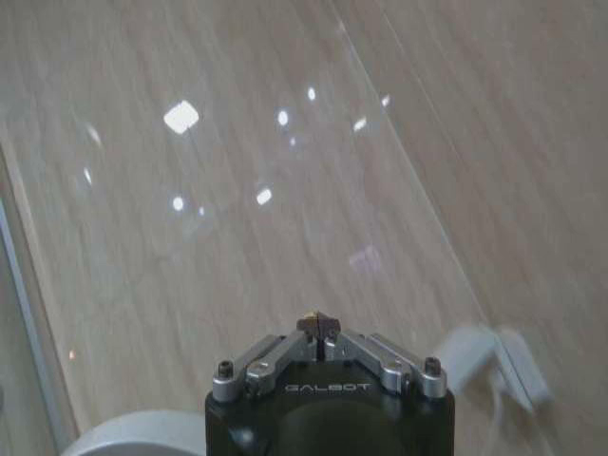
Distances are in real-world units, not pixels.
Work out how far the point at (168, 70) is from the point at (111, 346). 0.495 m
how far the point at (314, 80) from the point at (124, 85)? 0.470 m
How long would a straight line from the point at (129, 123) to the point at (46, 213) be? 0.272 m
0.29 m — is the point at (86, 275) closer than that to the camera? no
